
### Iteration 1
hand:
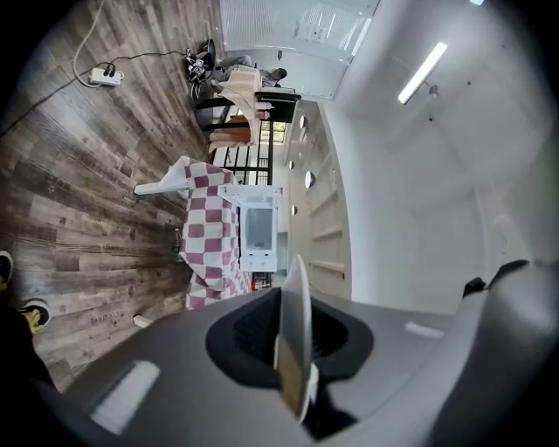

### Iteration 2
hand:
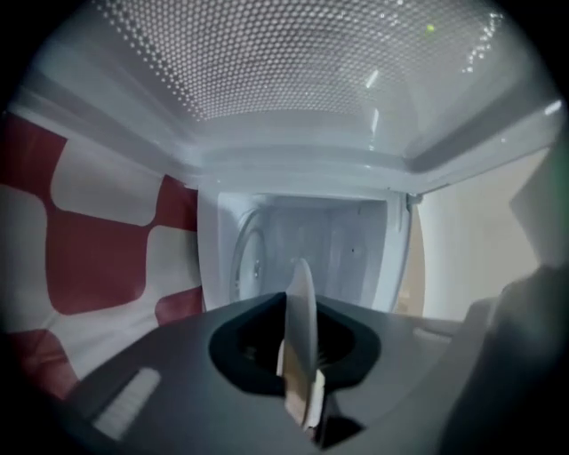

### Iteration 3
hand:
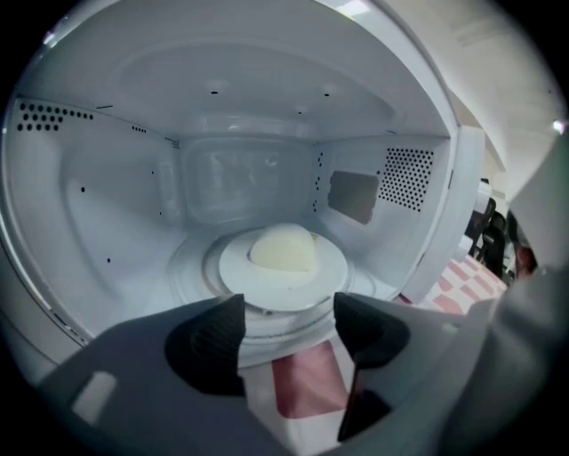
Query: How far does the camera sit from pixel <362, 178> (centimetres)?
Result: I'd estimate 18 cm.
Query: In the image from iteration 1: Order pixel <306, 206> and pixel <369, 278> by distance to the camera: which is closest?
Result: Pixel <369, 278> is the nearer one.
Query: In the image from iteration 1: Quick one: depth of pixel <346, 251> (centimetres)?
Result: Somewhere near 199 cm.
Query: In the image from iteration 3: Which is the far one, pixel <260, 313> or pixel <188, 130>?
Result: Pixel <188, 130> is farther.
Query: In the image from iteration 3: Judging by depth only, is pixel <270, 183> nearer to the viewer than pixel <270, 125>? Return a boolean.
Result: false
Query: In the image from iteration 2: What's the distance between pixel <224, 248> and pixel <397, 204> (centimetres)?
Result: roughly 21 cm
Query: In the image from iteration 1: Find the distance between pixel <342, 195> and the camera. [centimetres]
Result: Approximately 209 cm.
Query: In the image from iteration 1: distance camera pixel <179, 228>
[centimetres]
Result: About 123 cm.
